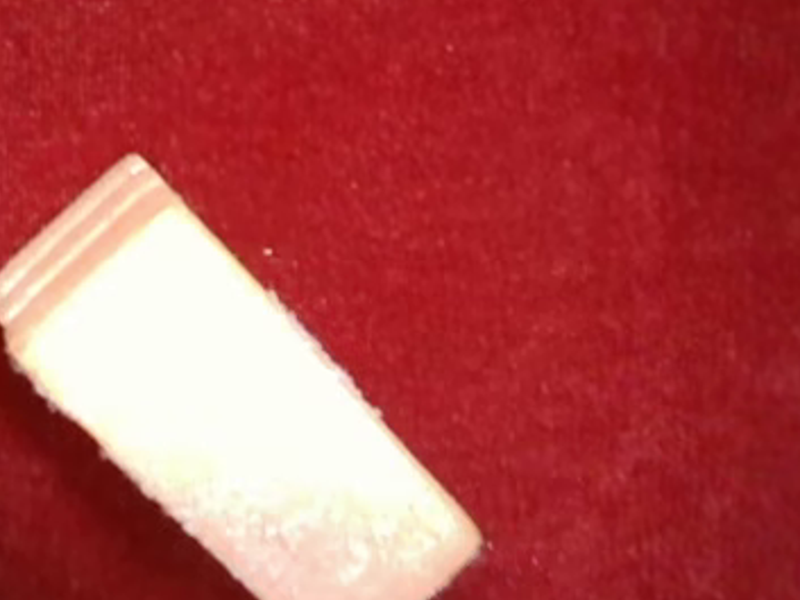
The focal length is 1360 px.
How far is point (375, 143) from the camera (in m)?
0.196
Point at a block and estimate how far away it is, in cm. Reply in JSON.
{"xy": [141, 327], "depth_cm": 15.8}
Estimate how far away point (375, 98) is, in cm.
19.5
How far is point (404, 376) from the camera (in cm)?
20.6
